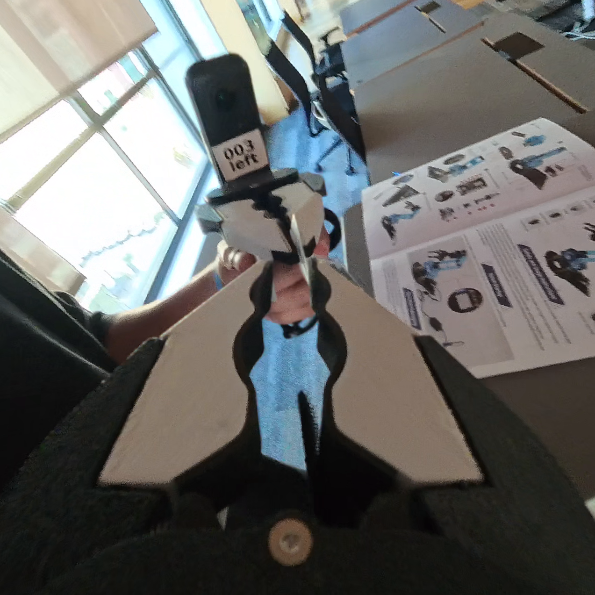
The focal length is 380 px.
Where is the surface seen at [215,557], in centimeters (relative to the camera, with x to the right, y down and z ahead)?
(-1.1, 3.5, 4.9)

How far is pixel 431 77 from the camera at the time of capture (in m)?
1.654

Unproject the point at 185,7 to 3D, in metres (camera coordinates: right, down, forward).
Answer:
(-1.162, -2.999, 3.932)

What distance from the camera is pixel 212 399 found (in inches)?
3.04

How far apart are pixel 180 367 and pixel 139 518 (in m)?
0.033

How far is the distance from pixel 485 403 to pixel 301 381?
1.745m

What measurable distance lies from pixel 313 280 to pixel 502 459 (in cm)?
7.6

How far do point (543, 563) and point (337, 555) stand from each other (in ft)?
0.097

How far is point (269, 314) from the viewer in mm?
288

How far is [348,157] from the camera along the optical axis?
3148 millimetres

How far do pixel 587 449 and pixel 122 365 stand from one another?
32.8 centimetres

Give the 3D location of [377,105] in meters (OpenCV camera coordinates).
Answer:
(0.364, -0.870, 1.727)

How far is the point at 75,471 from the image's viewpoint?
0.209ft

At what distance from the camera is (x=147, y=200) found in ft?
8.864

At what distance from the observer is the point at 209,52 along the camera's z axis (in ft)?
13.755

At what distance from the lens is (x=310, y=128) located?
114.59 inches

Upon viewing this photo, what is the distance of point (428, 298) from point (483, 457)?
384mm

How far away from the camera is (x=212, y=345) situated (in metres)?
0.092
